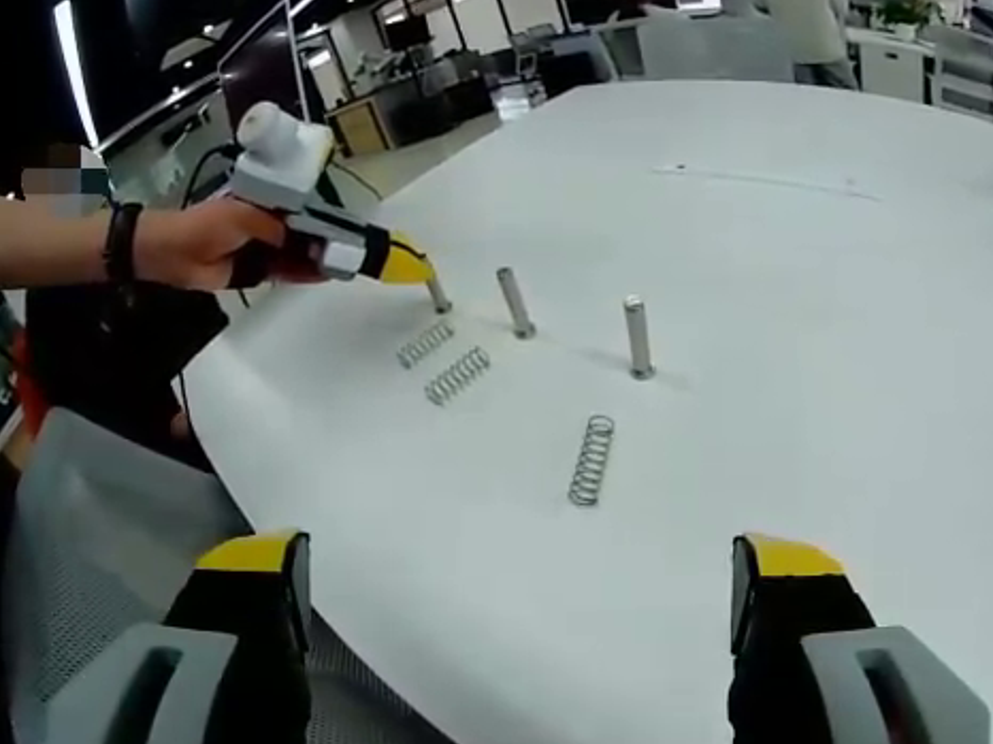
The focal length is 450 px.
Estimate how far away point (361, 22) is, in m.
4.723
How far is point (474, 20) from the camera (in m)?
4.889
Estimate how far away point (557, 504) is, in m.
0.237
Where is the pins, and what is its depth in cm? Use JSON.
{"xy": [510, 299], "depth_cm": 33.0}
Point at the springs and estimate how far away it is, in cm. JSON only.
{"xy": [457, 378], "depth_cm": 33.8}
